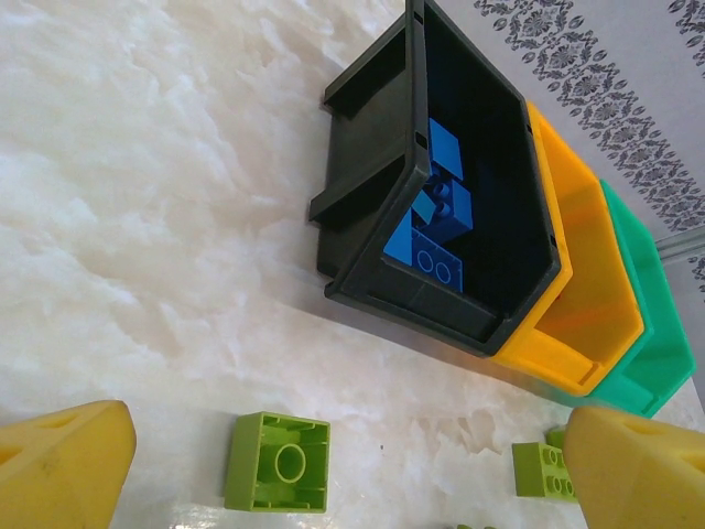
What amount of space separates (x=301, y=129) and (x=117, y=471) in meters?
0.210

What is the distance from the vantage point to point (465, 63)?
27.2 centimetres

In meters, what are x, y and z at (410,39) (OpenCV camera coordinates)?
(0.033, -0.114, 0.215)

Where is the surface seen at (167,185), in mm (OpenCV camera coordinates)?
(-77, -36, 186)

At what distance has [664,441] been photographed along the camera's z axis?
74mm

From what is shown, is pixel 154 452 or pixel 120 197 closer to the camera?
pixel 154 452

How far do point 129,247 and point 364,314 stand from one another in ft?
0.402

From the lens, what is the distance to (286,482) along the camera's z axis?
0.152m

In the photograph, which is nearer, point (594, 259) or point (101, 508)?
point (101, 508)

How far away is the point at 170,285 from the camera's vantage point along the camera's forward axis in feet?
0.564

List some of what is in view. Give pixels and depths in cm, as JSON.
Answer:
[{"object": "upturned yellow-green lego", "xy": [278, 461], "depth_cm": 16.3}, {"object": "black container", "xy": [375, 177], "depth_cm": 19.3}]

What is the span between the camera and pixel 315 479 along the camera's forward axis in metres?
0.161

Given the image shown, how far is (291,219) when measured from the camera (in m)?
0.227

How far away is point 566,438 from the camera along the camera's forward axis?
0.308 ft

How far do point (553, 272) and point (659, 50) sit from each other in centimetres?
43.9

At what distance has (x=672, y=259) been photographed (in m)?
0.815

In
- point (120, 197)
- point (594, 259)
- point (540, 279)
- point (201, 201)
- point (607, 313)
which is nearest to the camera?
point (120, 197)
